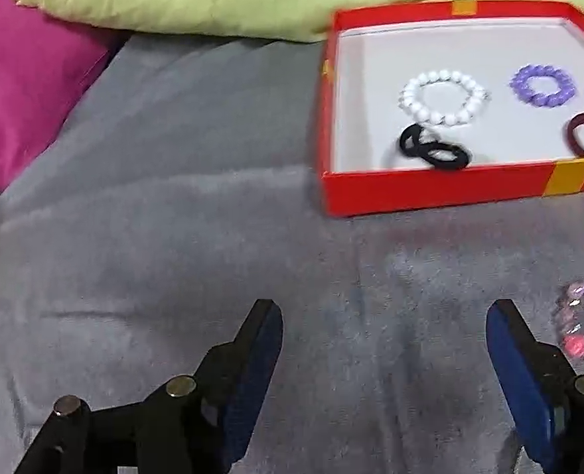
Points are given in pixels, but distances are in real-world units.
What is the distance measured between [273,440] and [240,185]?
16.3 centimetres

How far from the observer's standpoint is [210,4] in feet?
1.201

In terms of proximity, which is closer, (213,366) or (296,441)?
(213,366)

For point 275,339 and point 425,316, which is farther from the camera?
point 425,316

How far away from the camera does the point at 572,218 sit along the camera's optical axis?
0.184 m

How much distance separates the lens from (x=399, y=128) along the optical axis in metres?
0.261

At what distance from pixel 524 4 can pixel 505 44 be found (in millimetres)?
78

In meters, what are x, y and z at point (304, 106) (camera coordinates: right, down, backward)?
(0.008, -0.103, -0.313)

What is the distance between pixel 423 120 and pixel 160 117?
235 millimetres

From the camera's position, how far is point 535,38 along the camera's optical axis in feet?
1.014

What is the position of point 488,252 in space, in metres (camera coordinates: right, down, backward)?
(0.098, 0.009, -0.188)

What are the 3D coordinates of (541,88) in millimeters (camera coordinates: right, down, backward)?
(189, -115, -256)

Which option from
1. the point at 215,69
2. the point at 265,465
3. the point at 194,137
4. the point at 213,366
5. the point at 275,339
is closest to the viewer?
the point at 213,366

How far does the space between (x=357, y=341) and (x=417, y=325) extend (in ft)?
0.092

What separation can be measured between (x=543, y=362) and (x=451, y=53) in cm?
31.9

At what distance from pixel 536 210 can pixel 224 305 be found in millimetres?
176

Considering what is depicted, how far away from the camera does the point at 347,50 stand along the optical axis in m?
0.356

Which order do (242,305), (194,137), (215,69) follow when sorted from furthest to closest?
(215,69), (194,137), (242,305)

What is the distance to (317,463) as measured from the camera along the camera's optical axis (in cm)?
14.8

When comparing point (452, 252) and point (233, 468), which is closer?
point (233, 468)

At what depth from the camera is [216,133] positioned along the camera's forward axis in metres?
0.314

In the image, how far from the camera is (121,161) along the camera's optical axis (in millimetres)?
320

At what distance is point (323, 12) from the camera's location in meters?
0.368
